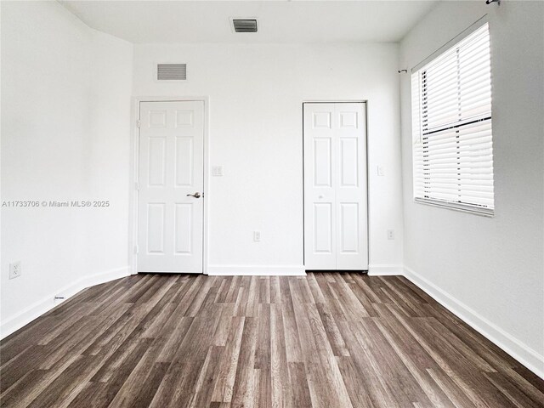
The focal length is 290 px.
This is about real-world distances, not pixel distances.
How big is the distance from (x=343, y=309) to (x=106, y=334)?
1816 millimetres

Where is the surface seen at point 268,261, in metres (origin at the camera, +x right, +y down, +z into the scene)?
(-0.05, 0.68, 3.41)

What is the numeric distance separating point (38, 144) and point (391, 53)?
12.2 ft

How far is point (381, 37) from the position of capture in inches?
128

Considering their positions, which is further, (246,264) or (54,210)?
(246,264)

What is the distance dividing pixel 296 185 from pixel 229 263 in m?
1.22

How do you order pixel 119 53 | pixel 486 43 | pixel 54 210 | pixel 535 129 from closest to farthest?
pixel 535 129 < pixel 486 43 < pixel 54 210 < pixel 119 53

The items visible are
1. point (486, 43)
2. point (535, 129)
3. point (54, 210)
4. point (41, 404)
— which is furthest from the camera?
point (54, 210)

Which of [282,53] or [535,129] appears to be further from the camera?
[282,53]

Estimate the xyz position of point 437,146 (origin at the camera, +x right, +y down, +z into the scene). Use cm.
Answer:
(157, -54, 271)

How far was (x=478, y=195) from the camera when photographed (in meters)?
2.17

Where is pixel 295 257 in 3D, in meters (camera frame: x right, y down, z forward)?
(0.28, 0.64, 3.40)

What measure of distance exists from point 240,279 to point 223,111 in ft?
6.42

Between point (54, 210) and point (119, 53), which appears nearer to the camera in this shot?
point (54, 210)

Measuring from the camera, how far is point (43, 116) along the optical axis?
7.93 ft

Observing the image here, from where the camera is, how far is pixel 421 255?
117 inches

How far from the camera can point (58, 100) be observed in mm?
2586

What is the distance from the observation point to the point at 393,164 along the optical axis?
338 cm

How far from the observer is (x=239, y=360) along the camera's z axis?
1.71m

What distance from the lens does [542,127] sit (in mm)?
1621

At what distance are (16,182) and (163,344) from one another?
1.66 m

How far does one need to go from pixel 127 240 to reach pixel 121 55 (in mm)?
2131

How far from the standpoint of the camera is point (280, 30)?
3064 millimetres
